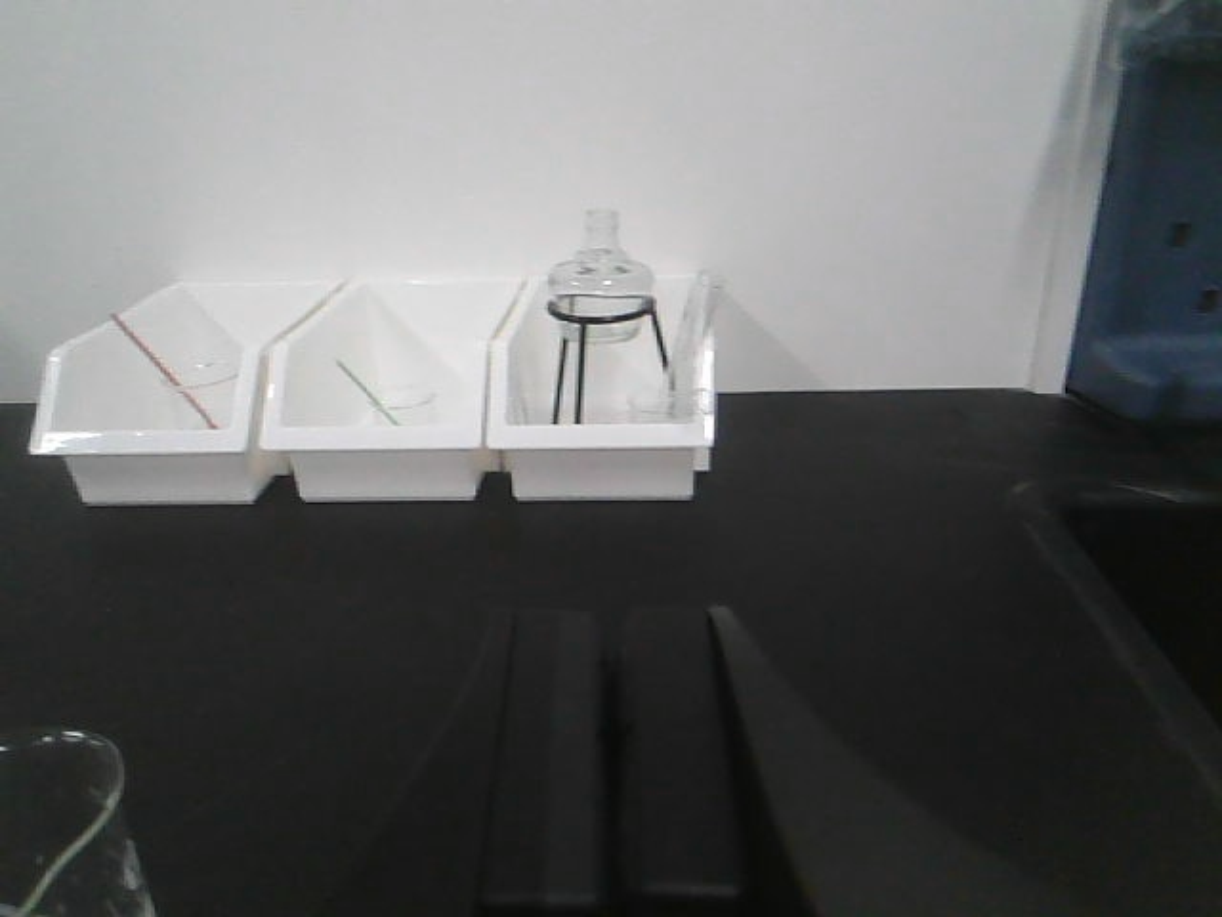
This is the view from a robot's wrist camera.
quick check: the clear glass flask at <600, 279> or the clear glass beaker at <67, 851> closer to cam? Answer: the clear glass beaker
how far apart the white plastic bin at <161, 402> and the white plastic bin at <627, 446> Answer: 38.5 centimeters
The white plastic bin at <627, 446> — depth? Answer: 62.6 centimeters
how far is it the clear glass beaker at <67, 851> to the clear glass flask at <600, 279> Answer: 47.3 centimeters
